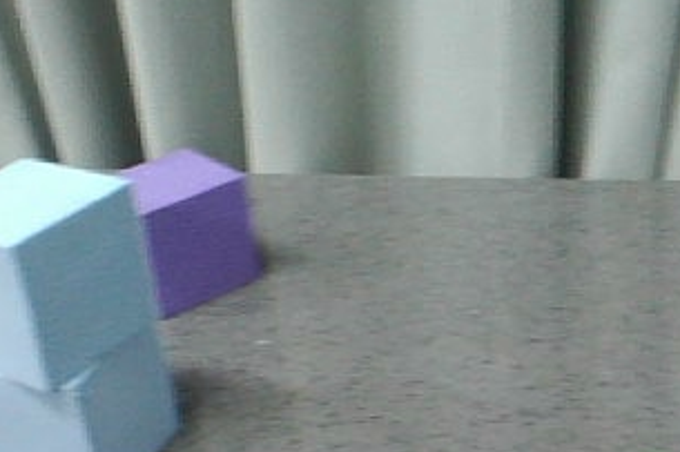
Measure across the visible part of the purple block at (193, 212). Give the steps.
Physical size: about 7.8 cm
Endpoints: (177, 153), (216, 294)
Apparent size = sqrt((216 - 177)^2 + (294 - 153)^2) = 146 px
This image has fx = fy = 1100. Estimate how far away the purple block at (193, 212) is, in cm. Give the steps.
Depth = focal length * physical size / apparent size = 1100 * 7.8 / 146 = 58.8 cm
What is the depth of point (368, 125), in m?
0.711
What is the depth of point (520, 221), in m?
0.599
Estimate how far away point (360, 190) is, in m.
0.659
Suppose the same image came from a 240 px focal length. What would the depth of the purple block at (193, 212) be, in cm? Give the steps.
Depth = focal length * physical size / apparent size = 240 * 7.8 / 146 = 12.8 cm
